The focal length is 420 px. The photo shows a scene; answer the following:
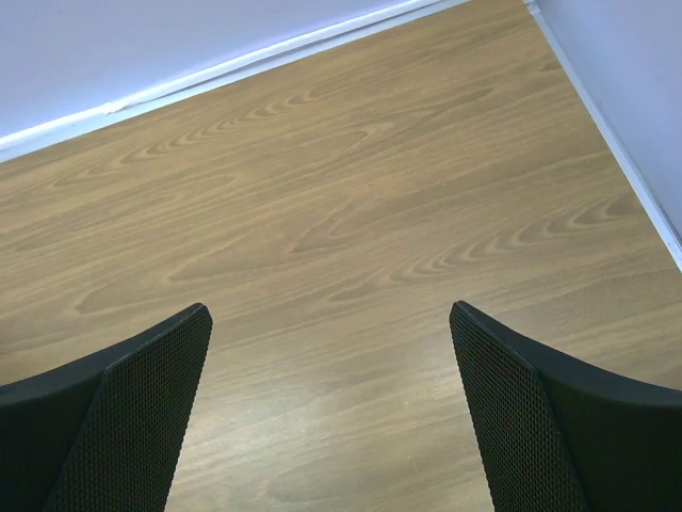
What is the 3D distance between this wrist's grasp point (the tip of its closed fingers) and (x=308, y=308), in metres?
0.239

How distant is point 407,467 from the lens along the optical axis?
322 millimetres

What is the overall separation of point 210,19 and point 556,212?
427mm

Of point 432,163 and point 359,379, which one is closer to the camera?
point 359,379

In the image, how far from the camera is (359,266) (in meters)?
0.390

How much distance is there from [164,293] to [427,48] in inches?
15.33

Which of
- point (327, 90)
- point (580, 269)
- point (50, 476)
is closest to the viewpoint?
point (50, 476)

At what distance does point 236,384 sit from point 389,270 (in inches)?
6.70

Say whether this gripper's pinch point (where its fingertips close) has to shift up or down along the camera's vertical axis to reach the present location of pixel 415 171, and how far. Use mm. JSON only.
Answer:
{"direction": "up", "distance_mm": 106}

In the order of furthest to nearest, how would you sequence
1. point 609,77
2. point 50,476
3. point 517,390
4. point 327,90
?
1. point 327,90
2. point 609,77
3. point 517,390
4. point 50,476

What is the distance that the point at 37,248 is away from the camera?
0.478 m

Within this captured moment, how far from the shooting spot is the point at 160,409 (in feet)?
0.366

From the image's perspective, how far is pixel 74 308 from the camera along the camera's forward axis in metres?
0.437

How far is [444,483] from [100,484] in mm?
288

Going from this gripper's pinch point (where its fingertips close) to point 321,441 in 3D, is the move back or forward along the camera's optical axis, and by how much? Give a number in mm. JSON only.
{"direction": "forward", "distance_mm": 192}

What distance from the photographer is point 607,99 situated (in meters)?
0.398

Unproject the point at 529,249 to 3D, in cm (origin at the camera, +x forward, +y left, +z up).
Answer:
(36.5, -16.1, 0.9)

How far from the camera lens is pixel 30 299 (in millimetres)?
453

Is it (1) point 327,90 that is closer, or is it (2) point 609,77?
(2) point 609,77

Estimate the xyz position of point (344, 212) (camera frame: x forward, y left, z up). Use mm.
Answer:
(414, -2, 45)

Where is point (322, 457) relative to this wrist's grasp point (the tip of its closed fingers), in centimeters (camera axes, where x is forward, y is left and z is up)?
(18.7, 1.1, -13.9)

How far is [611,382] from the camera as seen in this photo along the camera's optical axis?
78 mm

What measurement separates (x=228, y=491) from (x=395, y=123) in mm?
377

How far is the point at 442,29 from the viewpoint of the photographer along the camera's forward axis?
47.7cm

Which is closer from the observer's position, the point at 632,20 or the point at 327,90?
the point at 632,20

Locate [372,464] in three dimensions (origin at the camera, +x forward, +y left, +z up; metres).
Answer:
(0.328, -0.023, -0.160)

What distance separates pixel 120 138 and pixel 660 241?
1.901 feet
